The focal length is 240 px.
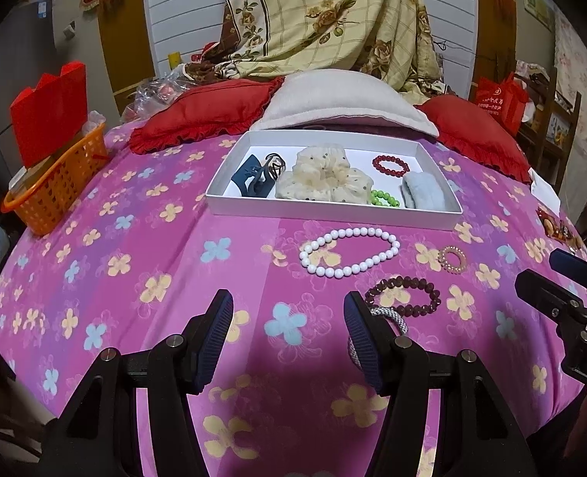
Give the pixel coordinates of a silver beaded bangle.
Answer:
[391, 315]

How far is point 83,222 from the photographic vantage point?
1.032ft

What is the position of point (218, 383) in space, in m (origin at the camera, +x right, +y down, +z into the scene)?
(-0.062, 0.122, 0.166)

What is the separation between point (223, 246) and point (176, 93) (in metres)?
0.879

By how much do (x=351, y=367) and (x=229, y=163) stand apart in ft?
1.081

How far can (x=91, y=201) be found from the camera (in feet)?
1.158

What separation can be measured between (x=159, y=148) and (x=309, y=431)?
60.0 cm

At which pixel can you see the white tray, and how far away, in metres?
[329,213], 0.280 metres

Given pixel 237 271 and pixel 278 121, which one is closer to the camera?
pixel 237 271

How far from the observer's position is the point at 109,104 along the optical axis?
963 millimetres

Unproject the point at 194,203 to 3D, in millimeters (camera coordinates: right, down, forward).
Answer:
(-145, -51, 327)

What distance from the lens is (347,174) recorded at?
30.5 centimetres

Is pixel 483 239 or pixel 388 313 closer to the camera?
pixel 388 313

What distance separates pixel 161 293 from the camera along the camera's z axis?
0.731 feet

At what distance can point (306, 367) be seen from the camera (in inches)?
6.97

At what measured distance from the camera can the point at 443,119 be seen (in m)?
0.472

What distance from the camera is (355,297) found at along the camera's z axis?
4.34 inches

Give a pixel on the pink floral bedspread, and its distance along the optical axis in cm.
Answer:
(136,296), 22.1 cm

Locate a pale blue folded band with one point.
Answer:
(424,191)

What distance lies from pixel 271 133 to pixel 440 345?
42.7 cm

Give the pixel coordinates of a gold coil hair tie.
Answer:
[452, 259]

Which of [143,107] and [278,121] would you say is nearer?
[278,121]

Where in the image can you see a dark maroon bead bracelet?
(404, 296)
